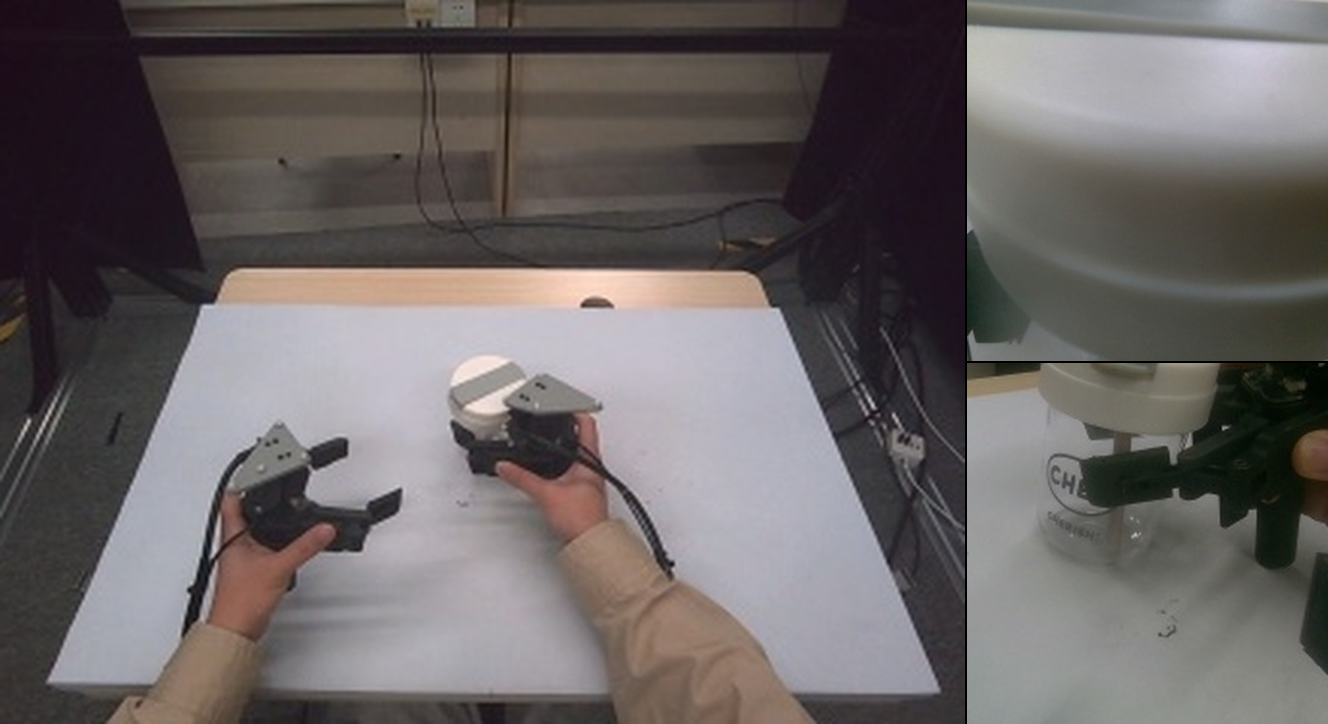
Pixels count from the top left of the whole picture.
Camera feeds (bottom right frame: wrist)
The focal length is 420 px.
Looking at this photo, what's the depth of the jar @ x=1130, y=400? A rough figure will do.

Its depth is about 17 centimetres.

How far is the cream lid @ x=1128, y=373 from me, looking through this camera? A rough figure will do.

It's 16 centimetres away.

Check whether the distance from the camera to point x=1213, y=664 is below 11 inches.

Yes.

